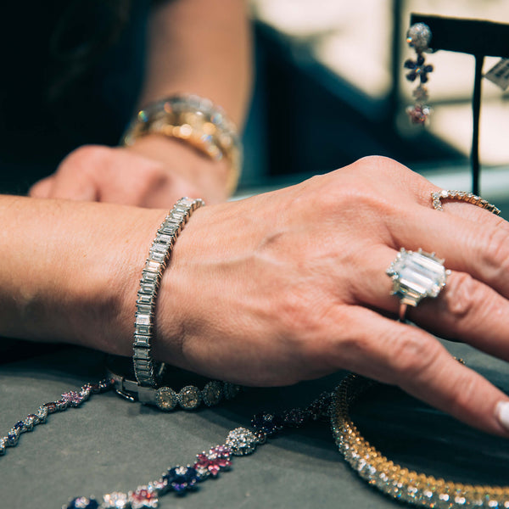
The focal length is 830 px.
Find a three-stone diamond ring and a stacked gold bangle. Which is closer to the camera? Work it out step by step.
Three-stone diamond ring: pixel (416, 277), depth ~ 26.0 cm
Stacked gold bangle: pixel (192, 129), depth ~ 45.6 cm
Comparison: 26.0 < 45.6
Closer: three-stone diamond ring
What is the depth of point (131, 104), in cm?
49.2
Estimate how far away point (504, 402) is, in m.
0.248
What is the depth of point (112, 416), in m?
0.287
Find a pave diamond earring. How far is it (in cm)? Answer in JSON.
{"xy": [419, 72], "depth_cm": 31.4}
